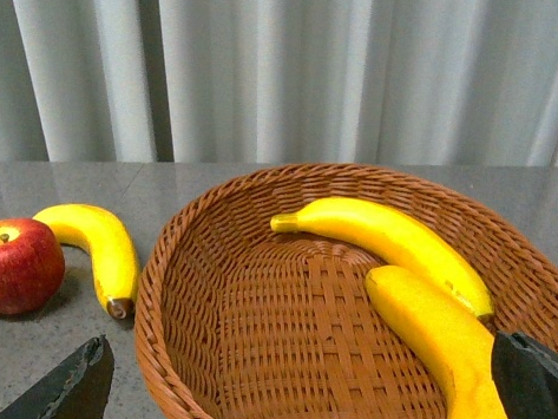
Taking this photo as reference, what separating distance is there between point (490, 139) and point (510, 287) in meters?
0.408

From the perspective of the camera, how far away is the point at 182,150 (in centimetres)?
64.4

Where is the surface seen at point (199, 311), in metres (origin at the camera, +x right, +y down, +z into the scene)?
(-0.054, 0.070, 0.316)

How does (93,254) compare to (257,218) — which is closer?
(93,254)

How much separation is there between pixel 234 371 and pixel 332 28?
18.46 inches

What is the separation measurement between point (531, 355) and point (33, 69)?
25.13 inches

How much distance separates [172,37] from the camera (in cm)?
57.3

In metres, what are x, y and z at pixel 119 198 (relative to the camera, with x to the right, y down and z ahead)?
(-0.183, -0.012, 0.530)

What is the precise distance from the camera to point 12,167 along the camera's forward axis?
61.5 centimetres

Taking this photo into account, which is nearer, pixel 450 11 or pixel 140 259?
pixel 140 259

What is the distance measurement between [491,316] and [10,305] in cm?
32.6

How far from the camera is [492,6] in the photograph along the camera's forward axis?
58.6 cm

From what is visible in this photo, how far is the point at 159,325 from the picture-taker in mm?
240

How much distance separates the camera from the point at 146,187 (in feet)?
1.848

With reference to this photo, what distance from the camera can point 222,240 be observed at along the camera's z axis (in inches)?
15.28

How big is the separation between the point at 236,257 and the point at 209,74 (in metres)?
0.324

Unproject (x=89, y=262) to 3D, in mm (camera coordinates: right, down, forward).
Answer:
(-169, 47, 405)

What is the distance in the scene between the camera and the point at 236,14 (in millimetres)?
597

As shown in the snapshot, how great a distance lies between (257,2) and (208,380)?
0.455 m

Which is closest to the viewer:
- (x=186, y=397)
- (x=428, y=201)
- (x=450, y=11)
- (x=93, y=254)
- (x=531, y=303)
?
(x=186, y=397)

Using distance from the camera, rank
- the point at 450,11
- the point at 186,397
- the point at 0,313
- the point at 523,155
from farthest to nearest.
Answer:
the point at 523,155 → the point at 450,11 → the point at 0,313 → the point at 186,397

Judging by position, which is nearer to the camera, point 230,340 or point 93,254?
point 230,340

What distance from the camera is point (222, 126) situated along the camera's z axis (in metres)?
0.669
